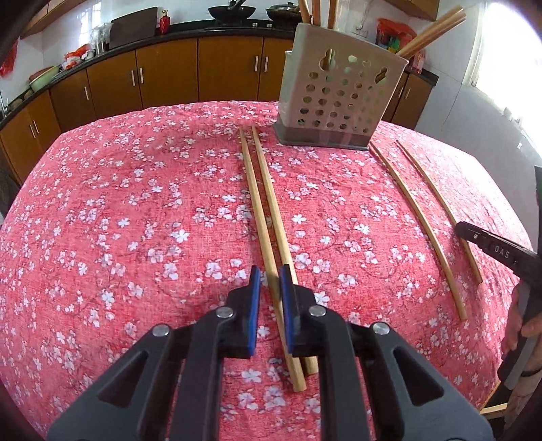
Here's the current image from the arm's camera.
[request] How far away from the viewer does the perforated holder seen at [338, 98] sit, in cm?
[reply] The perforated holder seen at [338, 98] sits about 19.1 centimetres away.
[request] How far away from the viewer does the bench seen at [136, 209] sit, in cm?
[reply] The bench seen at [136, 209] sits about 15.3 centimetres away.
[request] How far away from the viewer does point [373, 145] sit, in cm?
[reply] Point [373, 145] sits about 26.4 centimetres away.
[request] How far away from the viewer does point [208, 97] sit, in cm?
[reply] Point [208, 97] sits about 110.9 centimetres away.
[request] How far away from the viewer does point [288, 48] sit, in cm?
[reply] Point [288, 48] sits about 93.6 centimetres away.
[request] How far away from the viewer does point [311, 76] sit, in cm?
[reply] Point [311, 76] sits about 17.0 centimetres away.
